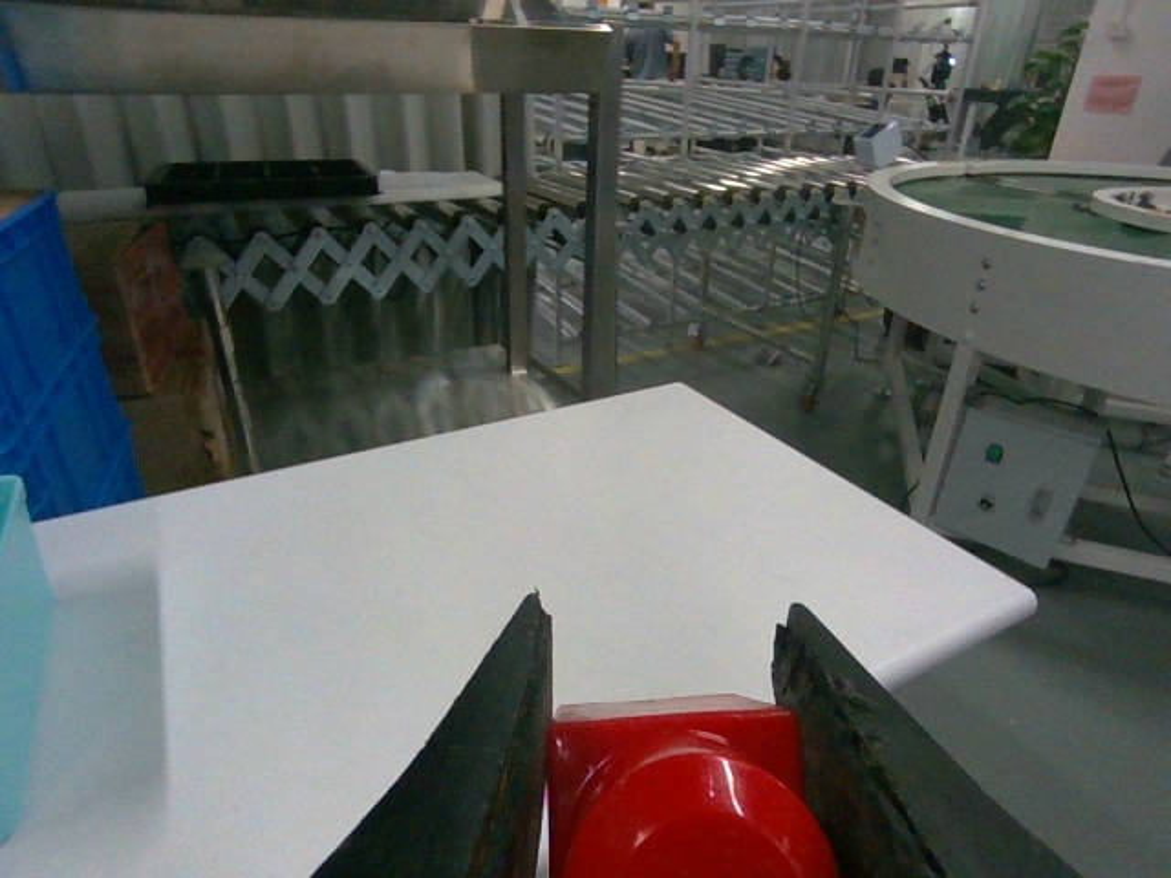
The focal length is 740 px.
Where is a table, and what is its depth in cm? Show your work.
Position in the image: (366, 606)
Opposite edges: (37, 729), (931, 534)
Size in the image = sqrt((931 - 37)^2 + (729 - 534)^2) = 915 px
Physical size ≈ 67.1 cm
Distance = focal length * physical size / size in the image = 740 * 67.1 / 915 = 54.3 cm
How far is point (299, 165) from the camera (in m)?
1.807
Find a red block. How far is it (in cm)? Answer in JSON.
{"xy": [681, 796], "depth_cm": 7.0}
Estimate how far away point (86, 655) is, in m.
0.492
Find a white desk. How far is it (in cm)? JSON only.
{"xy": [458, 549], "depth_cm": 62.2}
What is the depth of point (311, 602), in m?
0.553
